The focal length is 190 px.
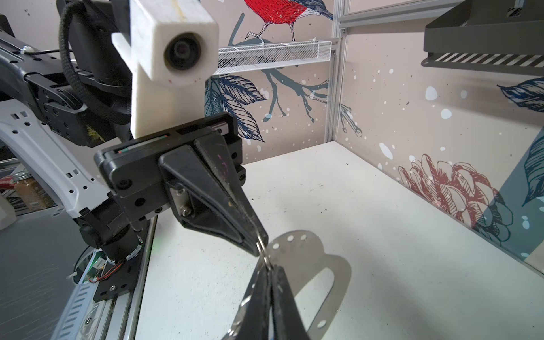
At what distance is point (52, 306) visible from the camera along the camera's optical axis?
0.37 m

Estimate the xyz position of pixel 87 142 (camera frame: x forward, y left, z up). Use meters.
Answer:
(0.192, 0.184, 0.024)

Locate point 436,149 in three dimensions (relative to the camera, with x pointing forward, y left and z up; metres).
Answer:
(0.509, -0.440, 0.045)

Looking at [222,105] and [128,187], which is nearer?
[128,187]

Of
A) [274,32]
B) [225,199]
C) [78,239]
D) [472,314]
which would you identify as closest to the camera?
[225,199]

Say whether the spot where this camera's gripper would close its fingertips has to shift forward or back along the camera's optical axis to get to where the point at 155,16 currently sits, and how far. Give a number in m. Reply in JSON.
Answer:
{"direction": "back", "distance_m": 0.021}

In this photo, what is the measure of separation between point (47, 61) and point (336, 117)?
0.83 metres

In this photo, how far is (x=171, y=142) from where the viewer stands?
12.7cm

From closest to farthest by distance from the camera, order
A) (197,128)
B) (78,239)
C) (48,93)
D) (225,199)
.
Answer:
(225,199), (197,128), (48,93), (78,239)

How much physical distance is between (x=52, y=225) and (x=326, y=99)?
1004 millimetres

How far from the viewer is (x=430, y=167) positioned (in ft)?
1.75

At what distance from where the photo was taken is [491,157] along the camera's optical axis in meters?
0.41

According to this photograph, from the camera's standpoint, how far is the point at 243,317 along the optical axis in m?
0.06

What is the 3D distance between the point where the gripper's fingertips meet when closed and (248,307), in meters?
0.03

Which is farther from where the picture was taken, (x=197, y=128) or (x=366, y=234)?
(x=366, y=234)

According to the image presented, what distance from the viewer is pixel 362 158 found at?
0.76 metres

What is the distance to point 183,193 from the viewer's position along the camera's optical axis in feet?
0.44

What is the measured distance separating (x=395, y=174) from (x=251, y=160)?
540mm

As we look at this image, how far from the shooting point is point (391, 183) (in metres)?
0.59

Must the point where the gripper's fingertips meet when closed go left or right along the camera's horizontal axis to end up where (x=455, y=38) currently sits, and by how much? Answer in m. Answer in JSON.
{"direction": "right", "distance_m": 0.288}

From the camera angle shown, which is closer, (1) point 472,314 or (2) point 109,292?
(1) point 472,314

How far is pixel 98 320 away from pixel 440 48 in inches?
29.47

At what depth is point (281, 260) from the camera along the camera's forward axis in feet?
0.37

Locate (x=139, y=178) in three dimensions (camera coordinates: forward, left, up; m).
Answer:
(0.118, 0.081, -0.006)

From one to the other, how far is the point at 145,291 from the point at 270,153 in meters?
0.60

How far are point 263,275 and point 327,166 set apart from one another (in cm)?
64.0

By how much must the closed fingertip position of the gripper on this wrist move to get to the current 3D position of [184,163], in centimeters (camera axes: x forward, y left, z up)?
(2.6, 5.3, 5.3)
